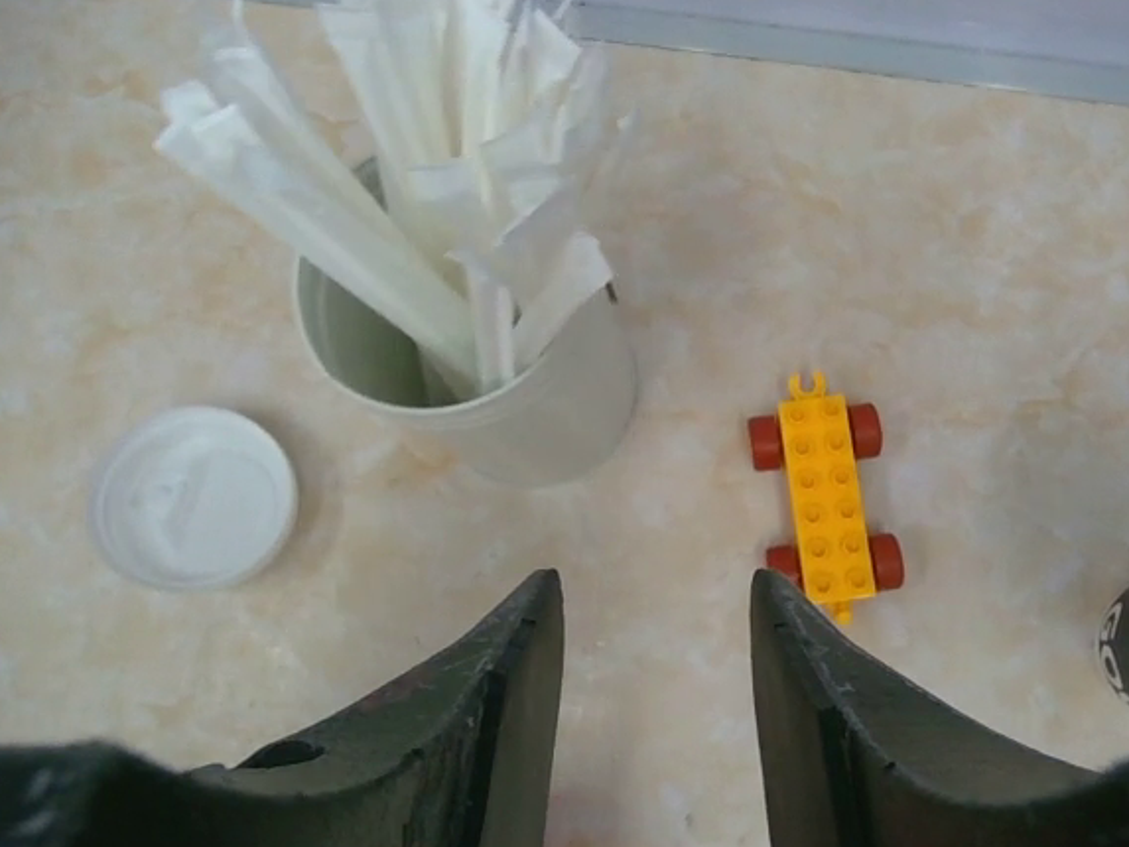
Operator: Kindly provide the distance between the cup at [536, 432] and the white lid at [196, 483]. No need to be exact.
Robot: 20 centimetres
